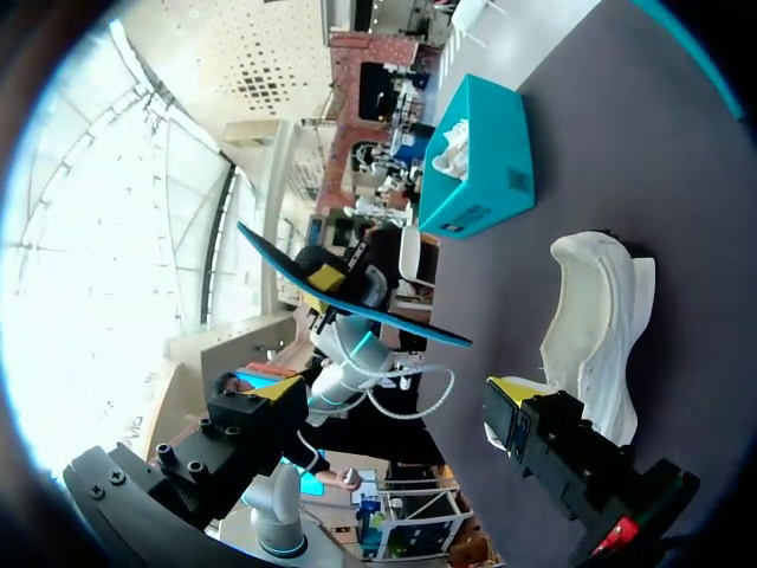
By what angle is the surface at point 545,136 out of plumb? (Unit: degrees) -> 90
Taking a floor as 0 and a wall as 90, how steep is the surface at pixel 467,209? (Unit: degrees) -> 89
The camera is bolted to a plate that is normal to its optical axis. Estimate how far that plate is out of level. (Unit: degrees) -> 86
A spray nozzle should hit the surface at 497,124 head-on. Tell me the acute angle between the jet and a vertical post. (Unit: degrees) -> 90
